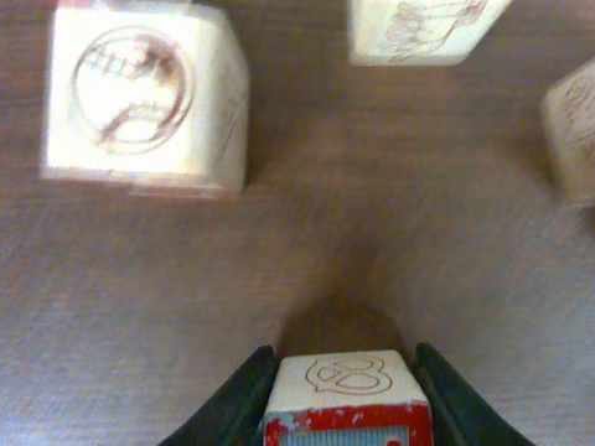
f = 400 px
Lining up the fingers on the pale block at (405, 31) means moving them 14 millimetres to the right and 72 millimetres up.
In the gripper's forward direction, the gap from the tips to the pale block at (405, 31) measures 33 millimetres.
